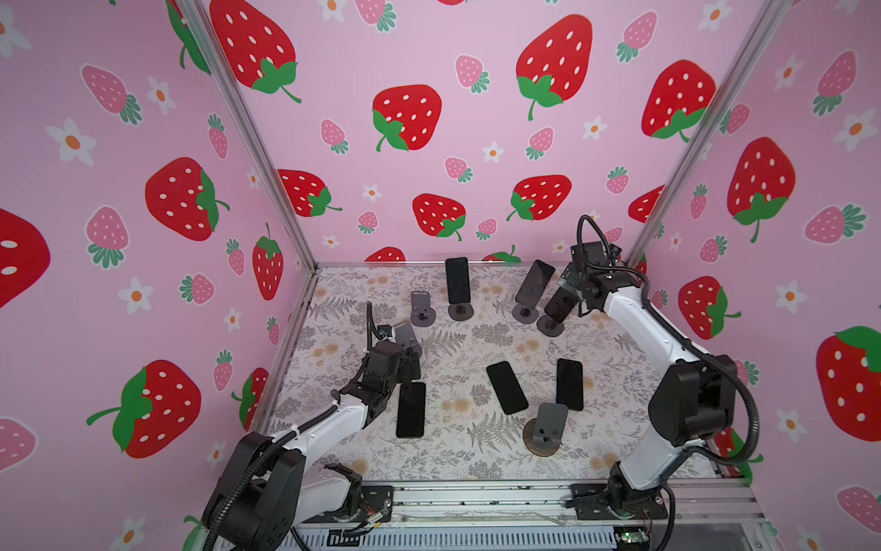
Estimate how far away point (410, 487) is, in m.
0.787
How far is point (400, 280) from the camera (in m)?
1.185
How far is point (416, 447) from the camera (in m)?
0.834
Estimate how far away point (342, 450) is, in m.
0.831
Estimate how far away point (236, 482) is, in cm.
42.3
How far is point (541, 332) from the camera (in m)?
1.053
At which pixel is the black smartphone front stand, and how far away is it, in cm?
(510, 396), 90.4 cm
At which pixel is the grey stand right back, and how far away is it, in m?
(521, 312), 1.100 m
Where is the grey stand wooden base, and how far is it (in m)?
(543, 435), 0.794 m
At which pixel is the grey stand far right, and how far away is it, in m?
(546, 324), 1.070 m
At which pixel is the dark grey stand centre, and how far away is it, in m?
(460, 312), 1.100 m
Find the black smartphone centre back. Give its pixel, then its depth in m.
(457, 272), 1.016 m
